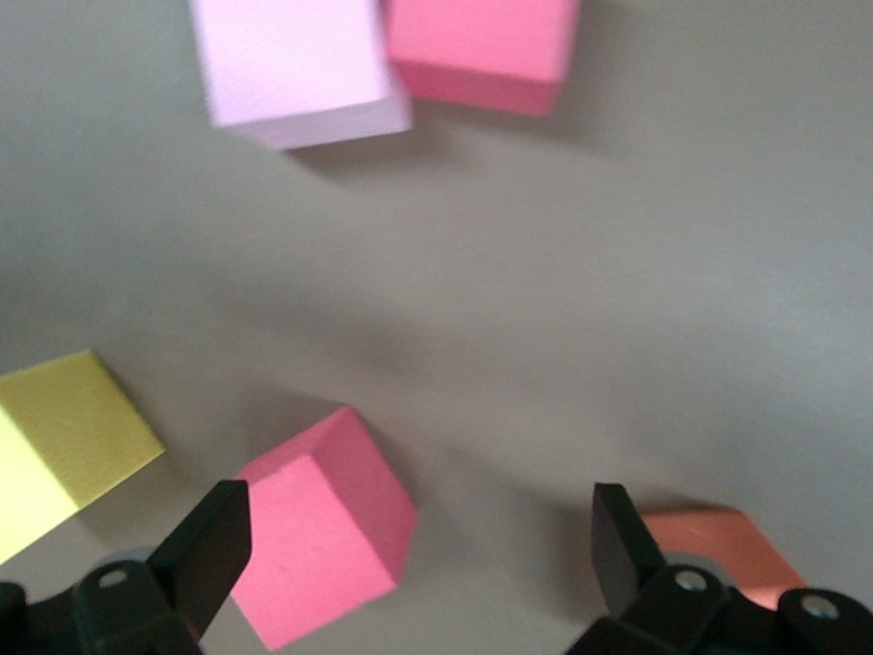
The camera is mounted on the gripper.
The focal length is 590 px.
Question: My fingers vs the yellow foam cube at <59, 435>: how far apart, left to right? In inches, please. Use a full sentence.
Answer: The sideways correction needed to align the end effector with the yellow foam cube at <59, 435> is 5.9 in to the left.

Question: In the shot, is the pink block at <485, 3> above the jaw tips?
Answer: Yes.

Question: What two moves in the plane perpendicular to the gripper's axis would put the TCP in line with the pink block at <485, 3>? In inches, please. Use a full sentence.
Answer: The in-plane displacement from the gripper axis to the pink block at <485, 3> amounts to 0.8 in to the right and 6.1 in up.

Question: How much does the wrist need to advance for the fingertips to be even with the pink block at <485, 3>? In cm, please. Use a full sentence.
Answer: Moving straight along its axis, the tool tip reaches the level of the pink block at <485, 3> after 3.9 cm.

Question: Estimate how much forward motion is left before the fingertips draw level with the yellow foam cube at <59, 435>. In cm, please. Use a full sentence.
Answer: In the pointing direction, the distance still to close between the jaws and the yellow foam cube at <59, 435> is 6.8 cm.

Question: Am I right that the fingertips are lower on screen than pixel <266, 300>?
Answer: Yes.

